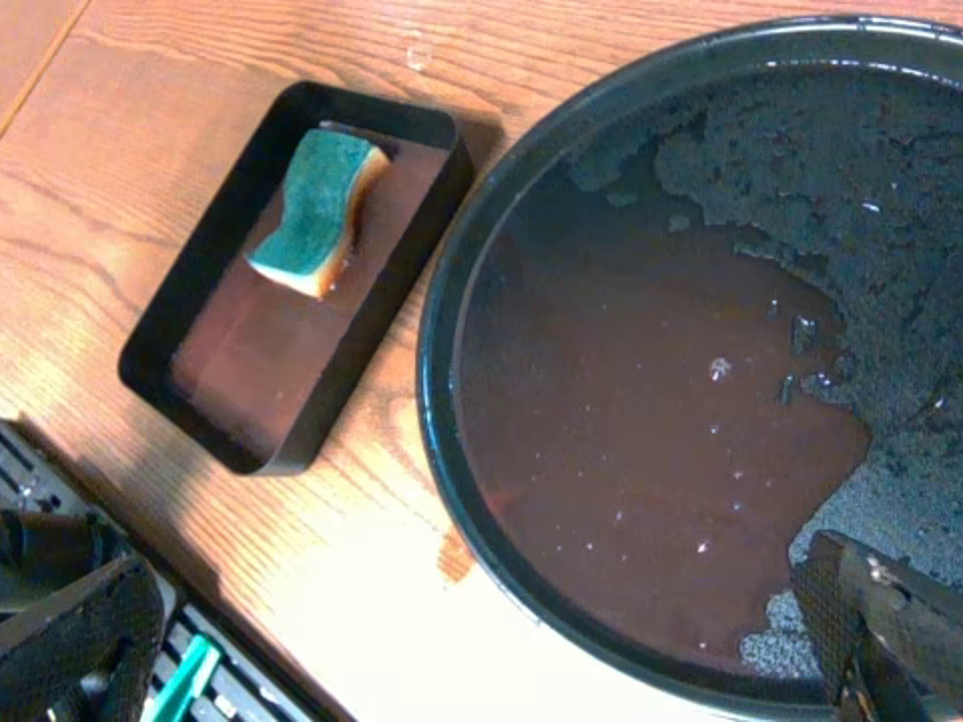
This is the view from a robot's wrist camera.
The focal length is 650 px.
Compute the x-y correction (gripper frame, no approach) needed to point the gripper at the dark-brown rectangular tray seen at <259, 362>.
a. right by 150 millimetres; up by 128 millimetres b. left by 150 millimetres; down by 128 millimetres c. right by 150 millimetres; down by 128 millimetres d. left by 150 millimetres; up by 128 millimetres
b. left by 150 millimetres; down by 128 millimetres
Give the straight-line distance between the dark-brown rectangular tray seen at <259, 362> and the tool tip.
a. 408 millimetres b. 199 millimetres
a. 408 millimetres
